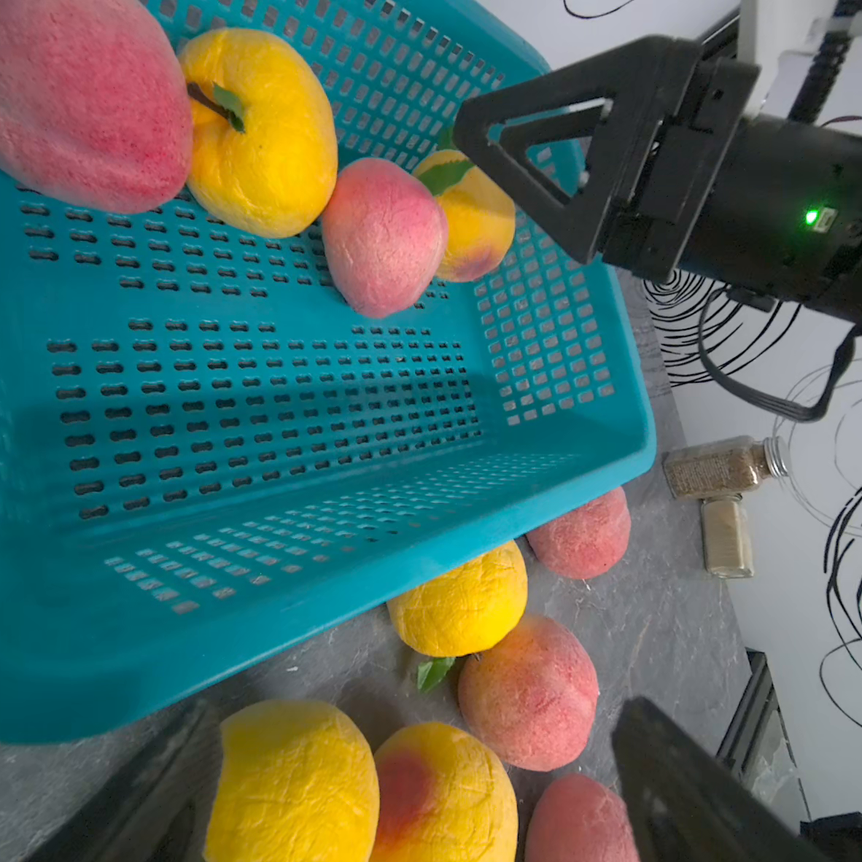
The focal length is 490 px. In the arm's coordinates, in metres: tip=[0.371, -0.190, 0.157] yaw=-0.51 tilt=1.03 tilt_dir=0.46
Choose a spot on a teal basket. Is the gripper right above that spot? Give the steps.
Teal basket: at (151, 463)
Spot straight below the gripper: (167, 665)
Error right in the picture ~ -0.018 m
Error up in the picture ~ 0.076 m
Picture right, in the arm's axes = (cos(yaw), sin(yaw)) = (cos(-0.51), sin(-0.51)) = (0.873, -0.488)
Picture up, in the arm's axes = (-sin(yaw), cos(yaw)) = (0.488, 0.873)
Move = error right * picture right + error up * picture up = -0.018 * (0.873, -0.488) + 0.076 * (0.488, 0.873) = (0.021, 0.075) m
New position = tip + move = (0.371, -0.190) + (0.021, 0.075) = (0.392, -0.115) m
Length of the move = sqrt(0.021**2 + 0.075**2) = 0.078 m
Lined up (within 0.02 m)? 0.078 >= 0.02, so no
